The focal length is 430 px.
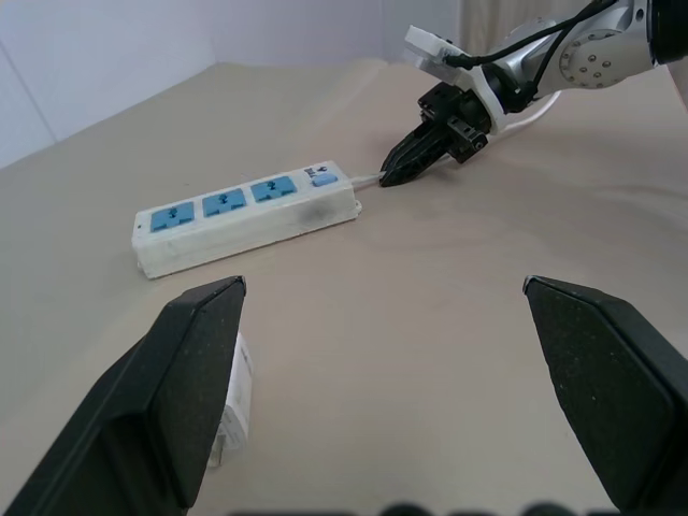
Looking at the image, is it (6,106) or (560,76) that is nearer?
(560,76)

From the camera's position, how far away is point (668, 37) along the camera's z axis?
0.924 ft

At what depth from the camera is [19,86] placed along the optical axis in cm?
54.2

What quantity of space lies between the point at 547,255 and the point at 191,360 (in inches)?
10.53

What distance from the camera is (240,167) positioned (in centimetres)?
45.1

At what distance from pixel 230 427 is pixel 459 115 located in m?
0.300

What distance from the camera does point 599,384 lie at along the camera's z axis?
0.242 ft

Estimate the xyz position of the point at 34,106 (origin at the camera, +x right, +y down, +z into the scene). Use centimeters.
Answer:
(-41.5, -20.7, 56.1)

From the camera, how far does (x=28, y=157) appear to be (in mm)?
566

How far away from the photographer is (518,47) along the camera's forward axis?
0.341m

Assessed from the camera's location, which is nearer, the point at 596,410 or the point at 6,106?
the point at 596,410

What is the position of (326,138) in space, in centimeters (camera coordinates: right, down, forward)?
(-2.0, -13.8, 48.0)

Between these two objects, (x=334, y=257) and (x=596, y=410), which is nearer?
(x=596, y=410)

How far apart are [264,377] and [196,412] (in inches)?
6.63

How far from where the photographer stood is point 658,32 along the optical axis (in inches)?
11.13

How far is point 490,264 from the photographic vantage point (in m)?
0.283

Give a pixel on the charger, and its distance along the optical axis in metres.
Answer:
[234, 400], 0.203 metres

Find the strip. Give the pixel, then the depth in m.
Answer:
(245, 212), 0.322 m

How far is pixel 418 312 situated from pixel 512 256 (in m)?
0.082
